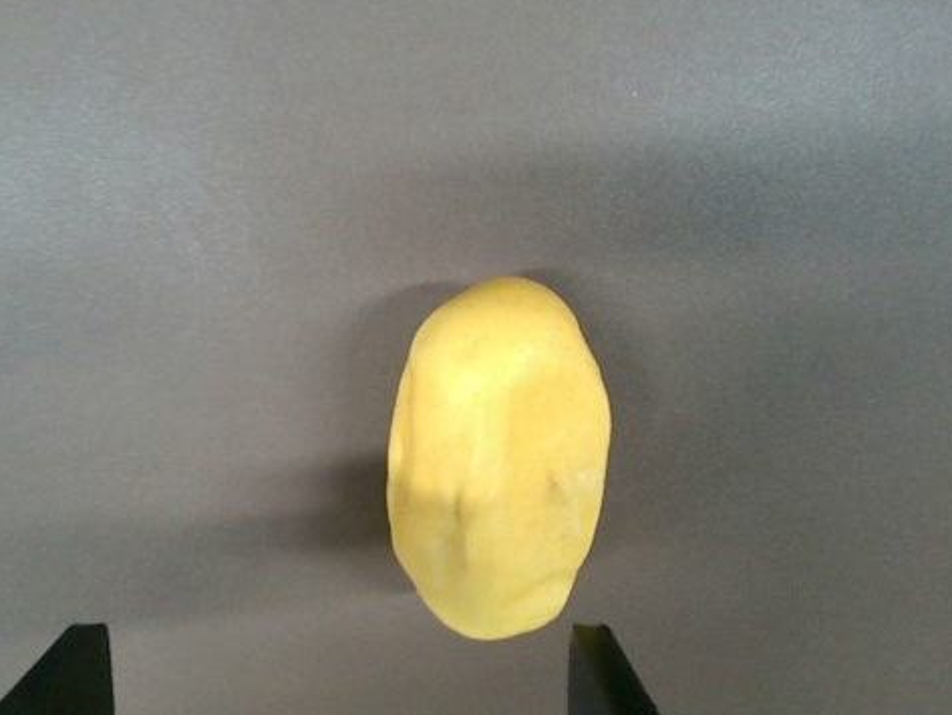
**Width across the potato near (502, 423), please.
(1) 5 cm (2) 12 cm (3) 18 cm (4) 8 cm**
1

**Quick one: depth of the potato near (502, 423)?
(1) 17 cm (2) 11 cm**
1

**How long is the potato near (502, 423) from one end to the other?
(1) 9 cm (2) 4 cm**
1

